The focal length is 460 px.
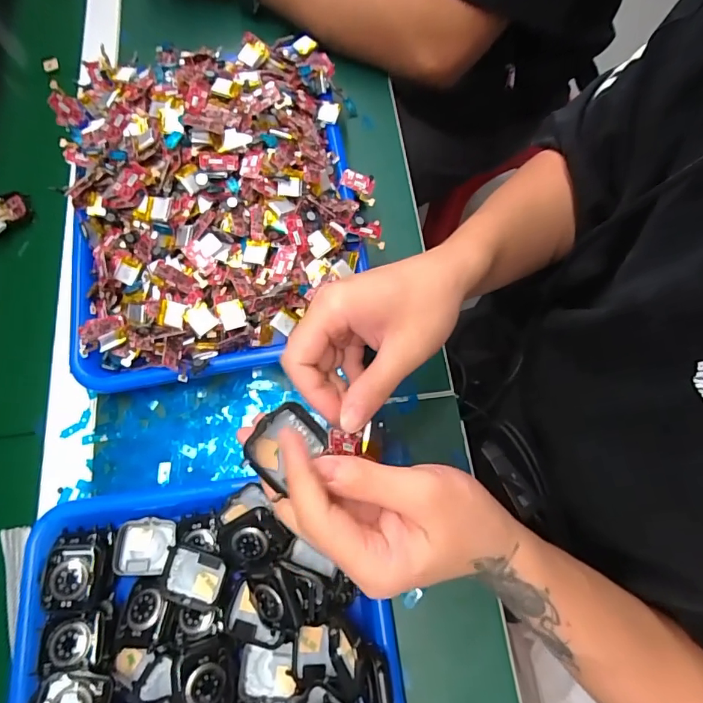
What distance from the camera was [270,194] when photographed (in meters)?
0.37

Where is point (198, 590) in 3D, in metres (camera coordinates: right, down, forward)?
(-0.106, 0.165, 0.323)

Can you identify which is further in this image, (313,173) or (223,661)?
(313,173)

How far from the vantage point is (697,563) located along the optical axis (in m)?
0.25

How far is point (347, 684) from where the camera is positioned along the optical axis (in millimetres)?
303

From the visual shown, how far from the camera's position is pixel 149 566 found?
0.34 metres

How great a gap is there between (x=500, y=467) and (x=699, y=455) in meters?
0.20

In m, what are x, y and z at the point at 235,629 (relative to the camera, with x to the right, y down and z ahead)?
(-0.078, 0.184, 0.311)

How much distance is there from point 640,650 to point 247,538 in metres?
0.24

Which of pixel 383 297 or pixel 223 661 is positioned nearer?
pixel 383 297

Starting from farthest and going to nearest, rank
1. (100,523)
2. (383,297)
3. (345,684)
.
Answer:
1. (100,523)
2. (345,684)
3. (383,297)

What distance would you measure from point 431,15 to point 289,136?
187 mm

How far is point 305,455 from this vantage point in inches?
8.46

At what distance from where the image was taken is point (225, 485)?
338mm

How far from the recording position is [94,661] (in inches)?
11.93

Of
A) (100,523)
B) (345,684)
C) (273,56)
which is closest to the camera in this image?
(345,684)

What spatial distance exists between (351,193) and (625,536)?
0.33 m

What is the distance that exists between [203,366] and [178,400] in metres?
0.06

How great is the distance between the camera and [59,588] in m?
0.31

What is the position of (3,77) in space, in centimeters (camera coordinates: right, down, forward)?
(-81.2, -63.9, 103.4)

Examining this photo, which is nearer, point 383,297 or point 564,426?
point 383,297

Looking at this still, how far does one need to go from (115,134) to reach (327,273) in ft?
0.72

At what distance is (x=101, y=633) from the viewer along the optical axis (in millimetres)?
313
